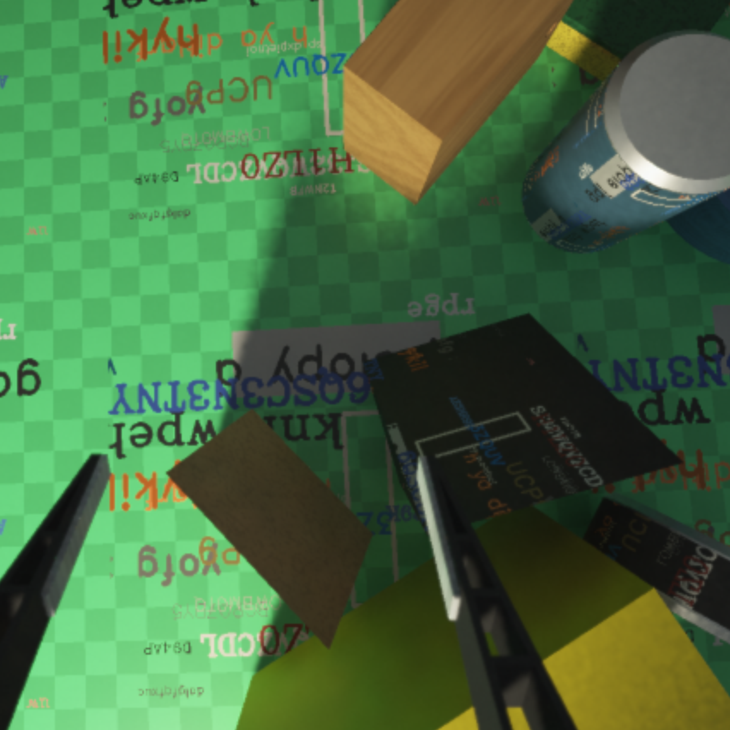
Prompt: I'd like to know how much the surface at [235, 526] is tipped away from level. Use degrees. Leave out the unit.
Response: 72

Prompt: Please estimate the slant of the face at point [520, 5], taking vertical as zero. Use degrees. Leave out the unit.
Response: 90

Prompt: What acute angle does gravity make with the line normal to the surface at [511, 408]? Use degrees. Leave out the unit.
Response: 59

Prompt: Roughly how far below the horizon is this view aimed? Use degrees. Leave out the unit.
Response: 88

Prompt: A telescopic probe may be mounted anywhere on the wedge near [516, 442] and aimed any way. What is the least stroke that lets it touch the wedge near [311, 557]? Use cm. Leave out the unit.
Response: 3.0

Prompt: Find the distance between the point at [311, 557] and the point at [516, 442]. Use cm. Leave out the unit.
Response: 10.8

